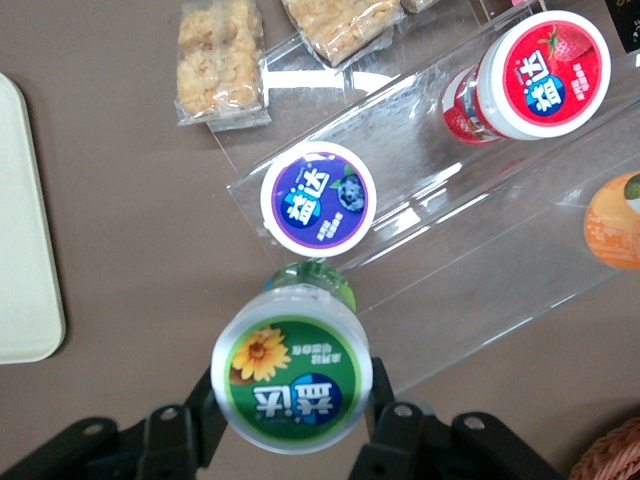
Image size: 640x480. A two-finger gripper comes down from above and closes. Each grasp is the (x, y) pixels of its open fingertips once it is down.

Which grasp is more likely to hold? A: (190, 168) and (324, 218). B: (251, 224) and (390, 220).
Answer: B

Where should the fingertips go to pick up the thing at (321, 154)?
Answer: [[253, 170], [383, 227]]

